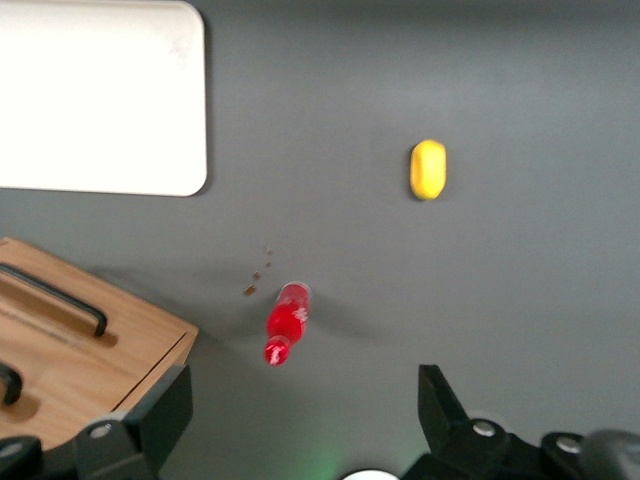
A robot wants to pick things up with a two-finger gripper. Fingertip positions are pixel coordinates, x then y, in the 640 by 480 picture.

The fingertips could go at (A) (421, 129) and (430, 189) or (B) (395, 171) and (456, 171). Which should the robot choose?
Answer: B

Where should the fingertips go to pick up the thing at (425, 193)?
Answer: [[404, 170], [447, 169]]

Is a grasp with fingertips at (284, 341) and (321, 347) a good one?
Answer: No

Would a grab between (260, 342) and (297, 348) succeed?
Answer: Yes

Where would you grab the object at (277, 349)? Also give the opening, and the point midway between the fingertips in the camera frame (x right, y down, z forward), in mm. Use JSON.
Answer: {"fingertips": [[260, 341], [297, 348]], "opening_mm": 45, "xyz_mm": [-56, 127, 469]}

